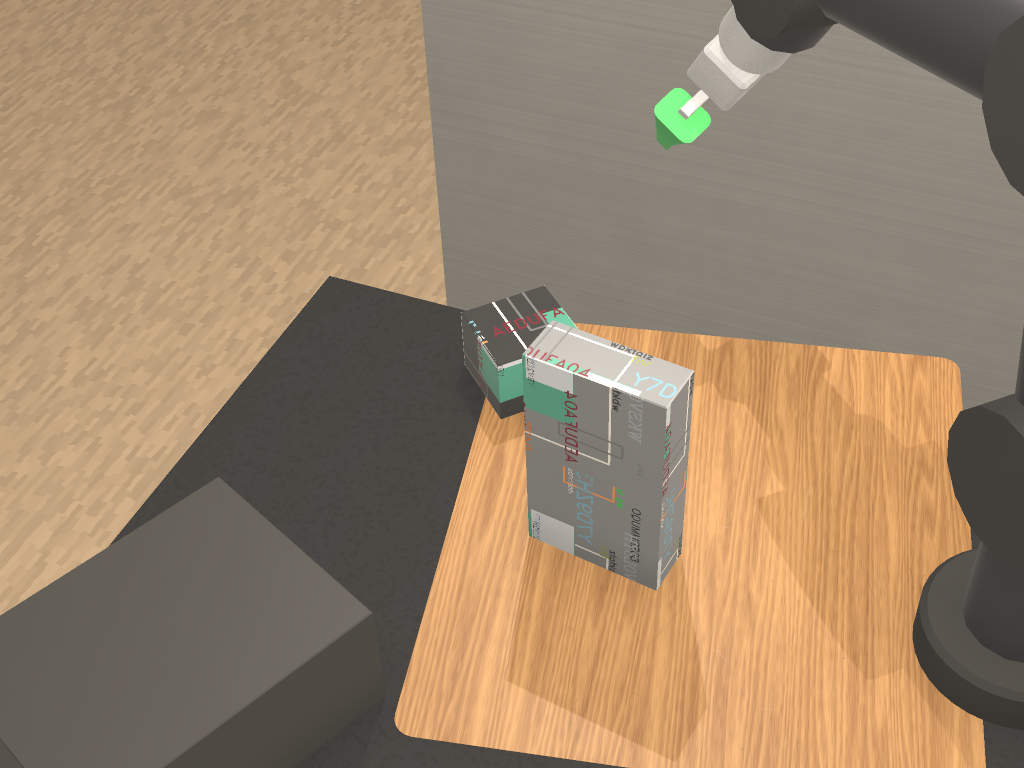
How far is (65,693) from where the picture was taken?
78.1 cm

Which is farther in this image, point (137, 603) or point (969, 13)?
point (137, 603)

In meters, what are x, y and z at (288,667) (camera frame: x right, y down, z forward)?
(-0.124, 0.158, 0.789)

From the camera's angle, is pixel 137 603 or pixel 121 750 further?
pixel 137 603

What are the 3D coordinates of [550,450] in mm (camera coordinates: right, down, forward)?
(24, 42, 890)

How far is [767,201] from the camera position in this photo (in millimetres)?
1223

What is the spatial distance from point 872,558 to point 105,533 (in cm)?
149.7

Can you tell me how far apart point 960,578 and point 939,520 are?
86 mm

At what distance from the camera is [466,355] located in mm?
1075

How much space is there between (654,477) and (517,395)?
205mm

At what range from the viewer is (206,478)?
101.2cm

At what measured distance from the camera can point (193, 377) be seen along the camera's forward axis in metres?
2.411

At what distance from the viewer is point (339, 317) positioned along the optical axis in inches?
44.74

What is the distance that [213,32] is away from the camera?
3.272 metres

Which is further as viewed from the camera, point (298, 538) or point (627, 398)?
point (298, 538)

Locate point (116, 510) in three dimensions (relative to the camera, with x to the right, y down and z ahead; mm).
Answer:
(-612, 196, 2193)

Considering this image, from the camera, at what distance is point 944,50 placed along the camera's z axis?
0.717 meters

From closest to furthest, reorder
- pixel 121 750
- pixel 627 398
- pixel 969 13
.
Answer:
pixel 969 13
pixel 121 750
pixel 627 398

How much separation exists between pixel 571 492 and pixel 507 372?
141mm

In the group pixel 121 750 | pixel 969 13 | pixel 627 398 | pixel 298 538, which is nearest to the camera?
pixel 969 13

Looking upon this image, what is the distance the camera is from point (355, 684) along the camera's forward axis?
0.840 metres

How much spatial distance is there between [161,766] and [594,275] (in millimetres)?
734

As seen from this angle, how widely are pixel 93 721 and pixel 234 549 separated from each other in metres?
0.133
